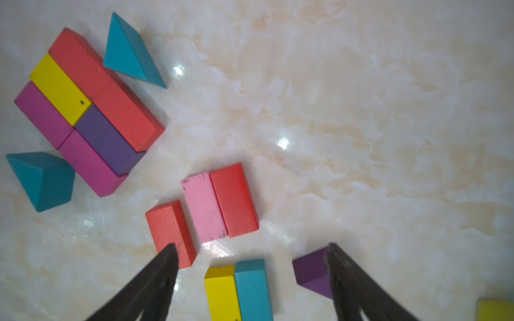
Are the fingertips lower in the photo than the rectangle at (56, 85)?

Yes.

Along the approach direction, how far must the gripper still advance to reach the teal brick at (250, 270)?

4.4 centimetres.

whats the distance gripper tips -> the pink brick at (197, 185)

9.2 centimetres.

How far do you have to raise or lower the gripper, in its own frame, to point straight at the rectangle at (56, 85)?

Up: 6.6 centimetres.

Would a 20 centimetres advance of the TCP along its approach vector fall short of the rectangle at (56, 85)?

No.

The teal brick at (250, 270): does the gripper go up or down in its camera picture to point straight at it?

Down.

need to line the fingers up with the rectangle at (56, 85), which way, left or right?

Left.

